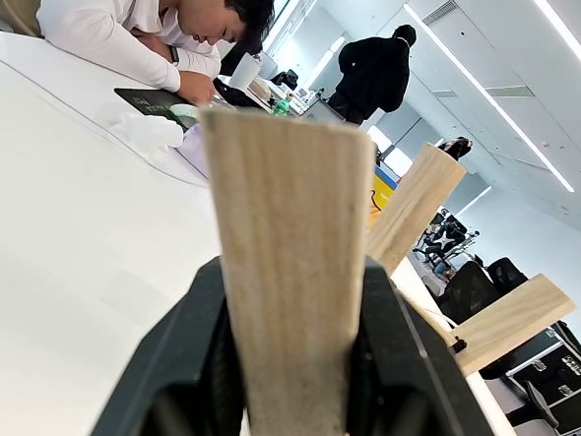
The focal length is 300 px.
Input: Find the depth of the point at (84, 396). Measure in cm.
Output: approx. 18 centimetres
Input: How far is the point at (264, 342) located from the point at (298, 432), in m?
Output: approx. 0.03 metres
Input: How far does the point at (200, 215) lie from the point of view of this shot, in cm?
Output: approx. 43 centimetres
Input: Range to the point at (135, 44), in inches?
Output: approx. 25 inches
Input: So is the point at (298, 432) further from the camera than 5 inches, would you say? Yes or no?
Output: no
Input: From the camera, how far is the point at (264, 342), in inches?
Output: approx. 2 inches
